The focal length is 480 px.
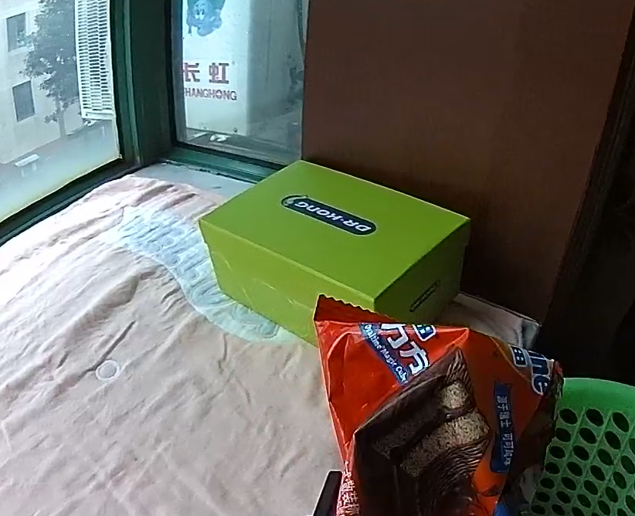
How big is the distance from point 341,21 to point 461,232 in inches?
9.44

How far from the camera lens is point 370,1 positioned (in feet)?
1.320

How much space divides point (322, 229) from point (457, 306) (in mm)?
154

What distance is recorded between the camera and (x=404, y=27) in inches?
15.56

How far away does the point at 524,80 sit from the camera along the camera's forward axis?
1.149ft

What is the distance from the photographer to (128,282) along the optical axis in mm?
512

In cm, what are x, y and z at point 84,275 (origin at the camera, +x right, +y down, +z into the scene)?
(-29.1, 0.6, 54.4)

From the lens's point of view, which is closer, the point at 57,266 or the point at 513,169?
the point at 513,169

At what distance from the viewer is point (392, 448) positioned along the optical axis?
0.312ft

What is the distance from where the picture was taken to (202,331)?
440 mm

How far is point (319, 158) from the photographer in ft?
1.697

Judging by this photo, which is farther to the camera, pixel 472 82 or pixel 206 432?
pixel 472 82

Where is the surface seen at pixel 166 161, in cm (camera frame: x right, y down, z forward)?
(-28.7, -19.0, 86.2)

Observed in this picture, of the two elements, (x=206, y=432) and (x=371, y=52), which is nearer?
(x=206, y=432)

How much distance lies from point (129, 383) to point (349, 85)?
13.51 inches

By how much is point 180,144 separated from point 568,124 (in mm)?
728

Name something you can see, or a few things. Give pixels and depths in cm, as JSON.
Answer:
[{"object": "brown panel", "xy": [477, 74], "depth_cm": 37.4}, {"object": "orange snack wrapper", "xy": [415, 460], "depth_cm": 9.4}, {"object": "lime-green box", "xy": [337, 244], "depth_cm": 38.2}, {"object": "bed", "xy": [28, 429], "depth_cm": 34.5}]

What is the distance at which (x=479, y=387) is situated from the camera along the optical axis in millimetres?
101
